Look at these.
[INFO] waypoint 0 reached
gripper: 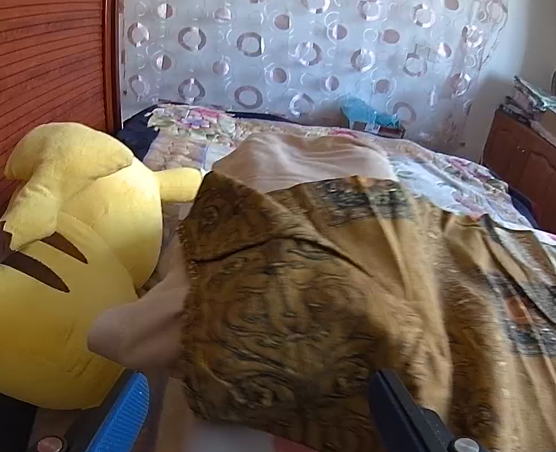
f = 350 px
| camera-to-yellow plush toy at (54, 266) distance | 31.3 centimeters |
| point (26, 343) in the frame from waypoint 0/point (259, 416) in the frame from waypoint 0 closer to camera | point (259, 416) in the frame from waypoint 0 |
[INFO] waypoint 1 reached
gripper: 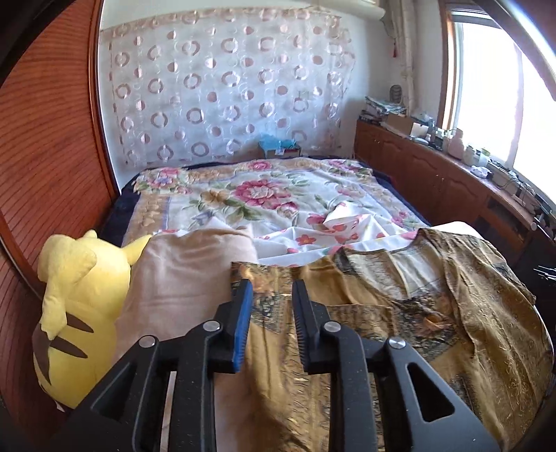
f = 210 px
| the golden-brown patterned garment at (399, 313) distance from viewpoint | 21.4 centimeters |
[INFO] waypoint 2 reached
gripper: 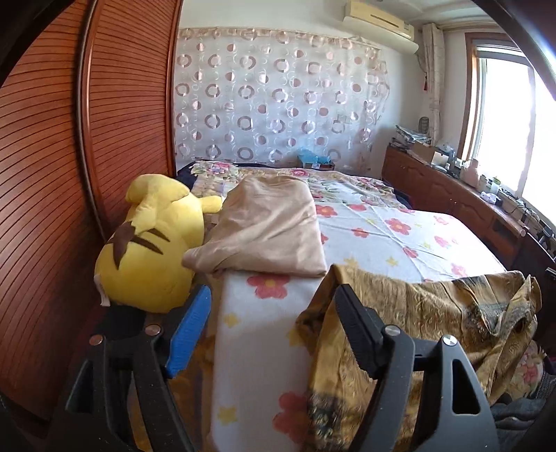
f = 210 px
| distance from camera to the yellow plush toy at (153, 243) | 41.3 centimeters |
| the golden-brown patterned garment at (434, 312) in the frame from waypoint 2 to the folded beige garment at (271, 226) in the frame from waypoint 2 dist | 24.7 centimeters |
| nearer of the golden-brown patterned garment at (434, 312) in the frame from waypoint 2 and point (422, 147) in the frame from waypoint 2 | the golden-brown patterned garment at (434, 312) in the frame from waypoint 2 |
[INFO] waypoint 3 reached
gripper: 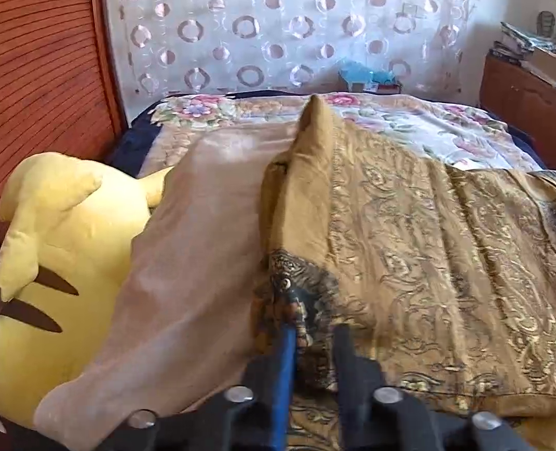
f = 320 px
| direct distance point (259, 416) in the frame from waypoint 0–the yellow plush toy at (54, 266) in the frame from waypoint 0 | 28.8 centimeters |
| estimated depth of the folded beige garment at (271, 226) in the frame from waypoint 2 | 32.3 centimeters |
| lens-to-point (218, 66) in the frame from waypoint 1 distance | 130.5 centimeters |
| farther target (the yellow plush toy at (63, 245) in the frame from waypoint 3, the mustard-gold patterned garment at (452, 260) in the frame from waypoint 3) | the yellow plush toy |
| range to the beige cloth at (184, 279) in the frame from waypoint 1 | 20.8 centimeters |
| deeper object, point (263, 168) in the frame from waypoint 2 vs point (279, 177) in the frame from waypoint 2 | point (263, 168) in the frame from waypoint 2 |
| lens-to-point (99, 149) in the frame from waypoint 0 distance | 37.0 centimeters |
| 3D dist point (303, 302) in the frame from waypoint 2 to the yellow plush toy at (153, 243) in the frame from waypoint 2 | 34.2 centimeters |
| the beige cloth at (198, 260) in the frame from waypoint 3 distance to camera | 16.5 centimeters |
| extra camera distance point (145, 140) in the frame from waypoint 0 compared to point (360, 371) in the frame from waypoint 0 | 80.1 centimeters |
